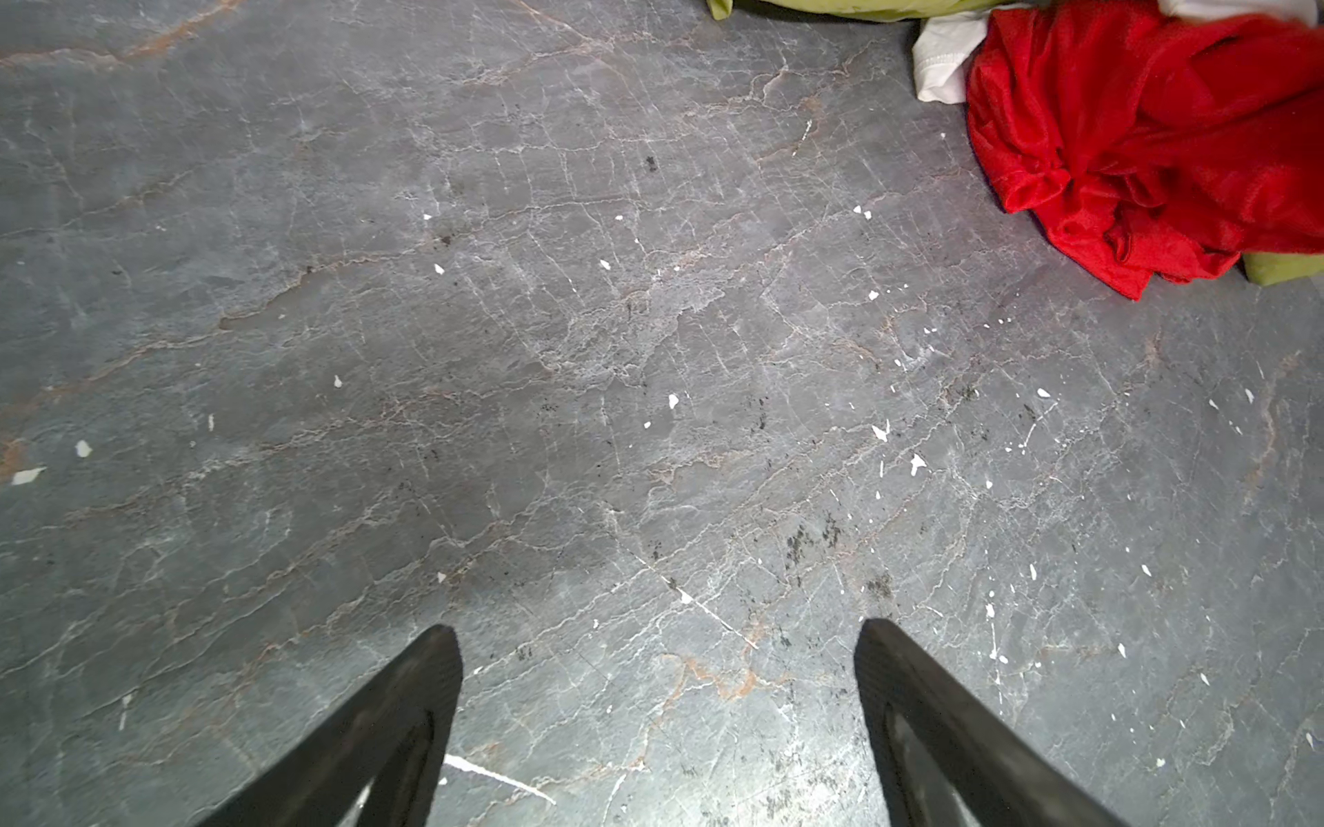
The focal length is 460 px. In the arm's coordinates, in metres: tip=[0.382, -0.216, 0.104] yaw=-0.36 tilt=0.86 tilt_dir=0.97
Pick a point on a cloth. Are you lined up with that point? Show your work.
Cloth: pixel (1147, 122)
Spot straight below the gripper: (595, 624)
Offset right in the picture ≈ 0.308 m
Offset up in the picture ≈ 0.249 m
Picture right, in the arm's axes = (cos(yaw), sin(yaw)) = (cos(-0.36), sin(-0.36)) = (0.936, -0.352)
Picture up, in the arm's axes = (-sin(yaw), cos(yaw)) = (0.352, 0.936)
Move = offset right * picture right + offset up * picture up = 0.308 * (0.936, -0.352) + 0.249 * (0.352, 0.936) = (0.376, 0.125) m
Target = tip + move = (0.382, -0.216) + (0.376, 0.125) = (0.758, -0.091) m
Distance to move = sqrt(0.376^2 + 0.125^2) = 0.396 m
Lined up (within 0.02 m)? 0.396 >= 0.02, so no
